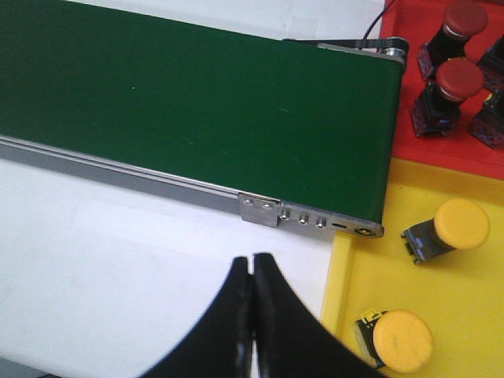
If the red tray @ [413, 20] is the reference, is the yellow button @ [461, 222] farther from the camera or closer?
=> Closer.
Moving the red button @ [466, 17] toward the yellow button @ [461, 222]: up or down, as seen in the picture?
=> Down.
Which way do you shift the gripper sideways to narrow the gap between it and the red button @ [466, 17]?
=> Right.
Which horizontal side of the robot's hand does the yellow button @ [461, 222] occupy in the photo?
=> Right.
Which horizontal direction in the frame should the gripper slide to get away from the red tray @ [413, 20]?
=> Left.
Say left or right: where is the gripper relative to the yellow tray @ [453, 290] in the picture?
=> Left.
